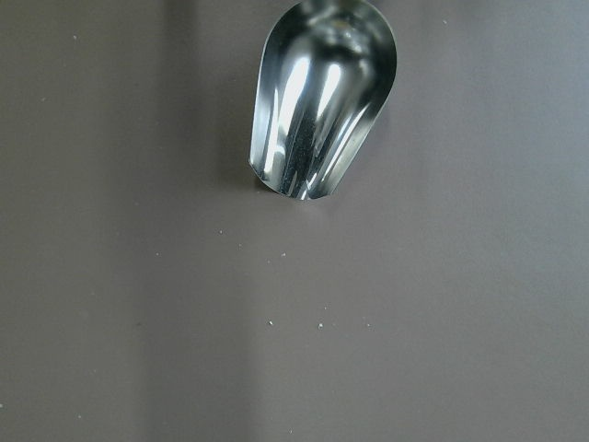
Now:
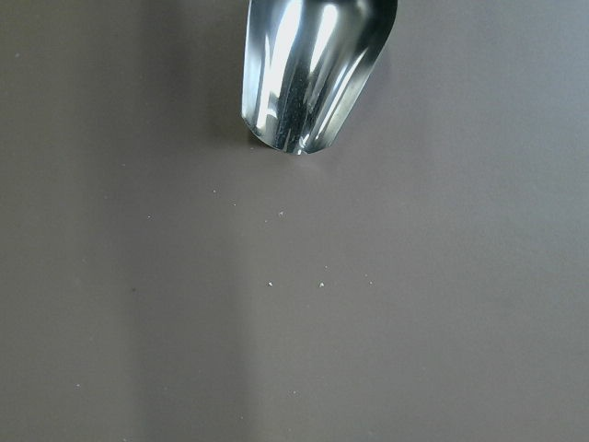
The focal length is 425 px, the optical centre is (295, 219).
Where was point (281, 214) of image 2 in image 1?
[283, 255]
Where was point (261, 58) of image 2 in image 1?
[270, 110]
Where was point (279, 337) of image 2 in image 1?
[277, 376]
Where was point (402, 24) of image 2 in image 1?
[402, 82]
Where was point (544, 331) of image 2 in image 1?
[538, 378]
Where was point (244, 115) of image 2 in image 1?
[252, 162]
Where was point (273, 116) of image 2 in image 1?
[279, 163]
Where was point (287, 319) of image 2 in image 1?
[286, 358]
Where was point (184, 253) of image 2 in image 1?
[189, 290]
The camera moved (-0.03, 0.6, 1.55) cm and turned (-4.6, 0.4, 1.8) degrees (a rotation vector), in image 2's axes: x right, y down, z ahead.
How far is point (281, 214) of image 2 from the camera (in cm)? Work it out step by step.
Match in image 1: (283, 255)
Lens distortion: small
With the camera's turn undone = (283, 255) rotated by (4.6, -0.4, -1.8) degrees = (281, 221)
Parallax in y = 221 - 214 = 7 px, too small to triangulate
Estimated depth ≈ 32.6 cm
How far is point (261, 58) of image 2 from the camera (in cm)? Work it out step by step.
Match in image 1: (270, 110)
Lens distortion: small
With the camera's turn undone = (270, 110) rotated by (4.6, -0.4, -1.8) degrees = (262, 74)
Parallax in y = 74 - 58 = 16 px
Pixels from centre = 74 - 219 = -145 px
Depth = (focal length · move down - pixels from centre · move ahead) / parallax = (425 · 0.6 - (-145) · 1.55) / 16 = (255 - (-224.75)) / 16 = 479.75 / 16 = 30.0 cm
